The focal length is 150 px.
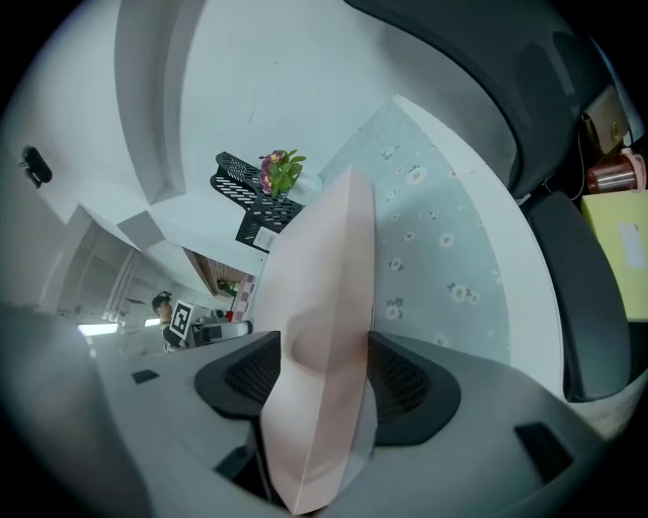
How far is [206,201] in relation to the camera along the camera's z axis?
2.364ft

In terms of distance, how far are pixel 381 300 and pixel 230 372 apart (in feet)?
0.323

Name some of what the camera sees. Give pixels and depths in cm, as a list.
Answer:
- folder (330, 283): 10.3 cm

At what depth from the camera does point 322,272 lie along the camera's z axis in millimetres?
112

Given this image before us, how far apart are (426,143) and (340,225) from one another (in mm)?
137

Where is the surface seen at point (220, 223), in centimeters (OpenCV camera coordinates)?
(-56.7, -19.0, 75.1)

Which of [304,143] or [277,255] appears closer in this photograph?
[277,255]

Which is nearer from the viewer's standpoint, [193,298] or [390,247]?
[390,247]

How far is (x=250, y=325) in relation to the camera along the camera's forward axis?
219 millimetres

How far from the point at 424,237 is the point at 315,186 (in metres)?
0.287

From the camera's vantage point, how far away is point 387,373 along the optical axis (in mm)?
64

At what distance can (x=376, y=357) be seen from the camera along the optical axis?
77mm

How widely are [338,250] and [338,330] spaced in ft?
0.177

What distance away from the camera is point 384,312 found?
102 mm

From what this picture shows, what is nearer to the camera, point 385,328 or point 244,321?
point 385,328

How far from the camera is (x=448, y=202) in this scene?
9.0cm

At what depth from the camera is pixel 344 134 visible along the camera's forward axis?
37.1 cm

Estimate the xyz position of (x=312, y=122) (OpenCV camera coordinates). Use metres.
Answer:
(-0.028, -0.386, 0.355)
